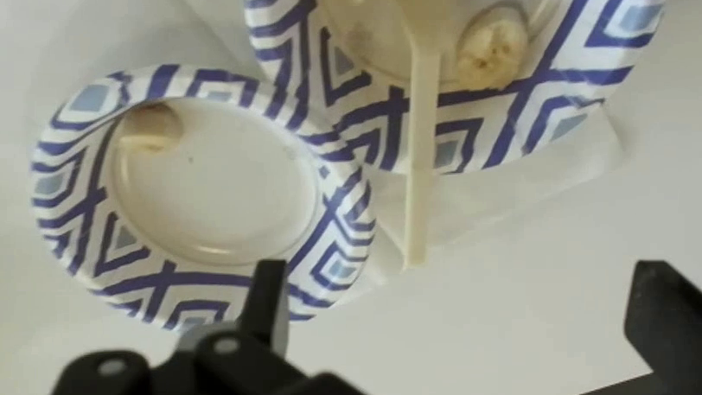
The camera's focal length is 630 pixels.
Query: Need to know how much deeper the surface at (542, 322) is than the fork at (421, 112). In centimetres, please.
Result: Around 11.8 centimeters.
Query: Tell me how far it is between the fork at (421, 112) and the fuller bowl at (629, 5). In centimetres, please.
Result: Around 8.3 centimeters.
Query: The surface at (54, 377) is how far from the camera in centimetres?
Result: Around 39.0 centimeters.
Query: I need the depth offset of the surface at (517, 378) relative to the surface at (355, 180), please. In centimetres, please.
Result: Around 14.3 centimeters.
